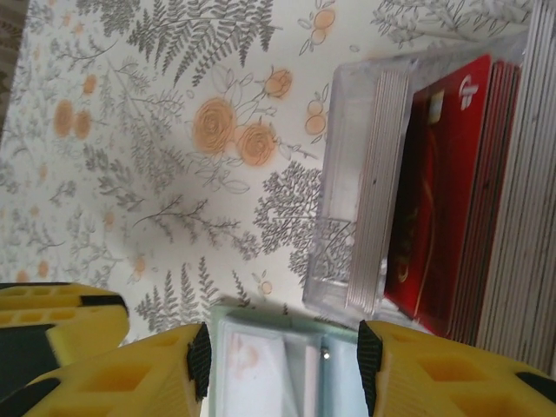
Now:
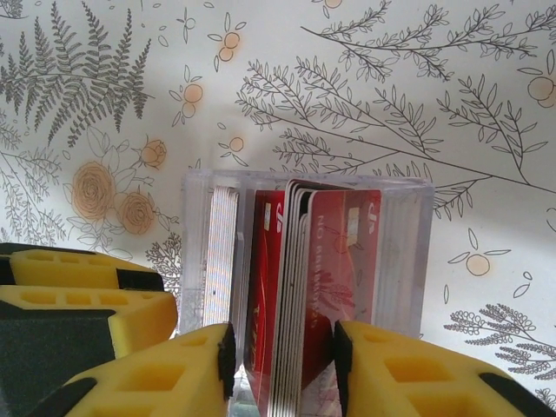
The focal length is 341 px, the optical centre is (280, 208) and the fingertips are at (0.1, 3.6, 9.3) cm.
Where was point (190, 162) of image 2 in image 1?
[317, 88]
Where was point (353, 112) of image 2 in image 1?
[517, 14]
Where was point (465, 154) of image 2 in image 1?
out of view
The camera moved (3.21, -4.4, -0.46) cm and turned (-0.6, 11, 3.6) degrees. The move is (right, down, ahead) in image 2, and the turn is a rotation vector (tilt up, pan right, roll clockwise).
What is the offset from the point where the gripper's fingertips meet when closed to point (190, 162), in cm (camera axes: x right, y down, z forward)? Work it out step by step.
In image 1: (317, 88)
Lens distortion: small
With the camera's turn undone = (317, 88) rotated by (0.6, -11, -3.6) degrees = (244, 84)
Disparity in y = 84 - 162 = -78 px
Pixels from centre = 84 - 208 = -124 px
Depth = (focal length × move down - pixels from centre × move ahead) / disparity = (341 × (-4.4) - (-124) × (-0.46)) / (-78) = (-1500.4 - 57.04) / (-78) = -1557.44 / (-78) = 20.0 cm
Right of the camera = (x - centre x) × depth / focal length = (190 - 280) × 20.0 / 341 = -5.3 cm
Down from the camera = (y - centre y) × depth / focal length = (162 - 208) × 20.0 / 341 = -2.7 cm
Offset = (right, down, depth) - fingertips = (-5.3, -2.7, 20.0) - (0.1, 3.6, 9.3) = (-5.4, -6.3, 10.7) cm
Would the fingertips close on that exact spot? no
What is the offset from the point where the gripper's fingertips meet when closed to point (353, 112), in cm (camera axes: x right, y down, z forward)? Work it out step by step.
In image 1: (517, 14)
Lens distortion: small
With the camera's turn undone = (517, 14) rotated by (0.6, -11, -3.6) degrees = (420, 18)
Disparity in y = 18 - 112 = -94 px
Pixels from centre = 18 - 208 = -190 px
Depth = (focal length × move down - pixels from centre × move ahead) / disparity = (341 × (-4.4) - (-190) × (-0.46)) / (-94) = (-1500.4 - 87.4) / (-94) = -1587.8 / (-94) = 16.9 cm
Right of the camera = (x - centre x) × depth / focal length = (353 - 280) × 16.9 / 341 = 3.6 cm
Down from the camera = (y - centre y) × depth / focal length = (112 - 208) × 16.9 / 341 = -4.8 cm
Offset = (right, down, depth) - fingertips = (3.6, -4.8, 16.9) - (0.1, 3.6, 9.3) = (3.5, -8.4, 7.6) cm
Would the fingertips close on that exact spot? no
